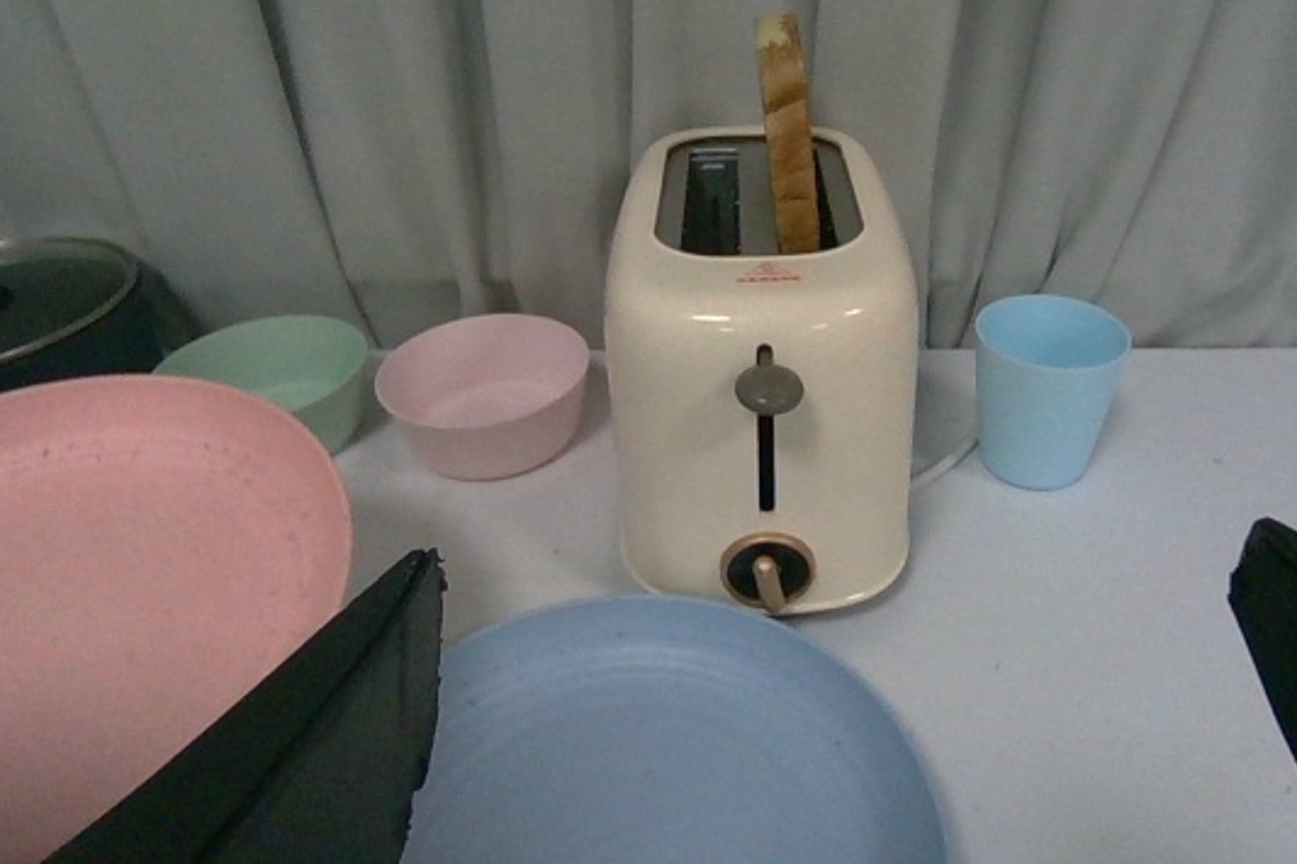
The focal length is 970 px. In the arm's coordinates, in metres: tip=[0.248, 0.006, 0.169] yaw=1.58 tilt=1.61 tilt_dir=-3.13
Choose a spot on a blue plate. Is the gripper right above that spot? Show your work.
Blue plate: at (672, 765)
Spot straight below the gripper: below the picture
Error right in the picture ≈ -0.034 m
Error up in the picture ≈ 0.170 m
Picture right, in the arm's axes = (cos(yaw), sin(yaw)) = (cos(1.58), sin(1.58)) = (-0.009, 1.000)
Picture up, in the arm's axes = (-sin(yaw), cos(yaw)) = (-1.000, -0.009)
Move = error right × picture right + error up × picture up = -0.034 × (-0.009, 1.000) + 0.170 × (-1.000, -0.009) = (-0.170, -0.036) m
New position = tip + move = (0.248, 0.006) + (-0.170, -0.036) = (0.078, -0.030) m
Distance to move = √((-0.170)² + (-0.036)²) = 0.174 m
Lined up (within 0.02 m)? 0.174 ≥ 0.02, so no
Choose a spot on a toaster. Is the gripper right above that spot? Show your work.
Toaster: at (767, 378)
Spot straight below the gripper: below the picture
Error right in the picture ≈ 0.004 m
Error up in the picture ≈ 0.219 m
Picture right, in the arm's axes = (cos(yaw), sin(yaw)) = (cos(1.58), sin(1.58)) = (-0.009, 1.000)
Picture up, in the arm's axes = (-sin(yaw), cos(yaw)) = (-1.000, -0.009)
Move = error right × picture right + error up × picture up = 0.004 × (-0.009, 1.000) + 0.219 × (-1.000, -0.009) = (-0.219, 0.002) m
New position = tip + move = (0.248, 0.006) + (-0.219, 0.002) = (0.029, 0.008) m
Distance to move = √((-0.219)² + 0.002²) = 0.219 m
Lined up (within 0.02 m)? 0.219 ≥ 0.02, so no
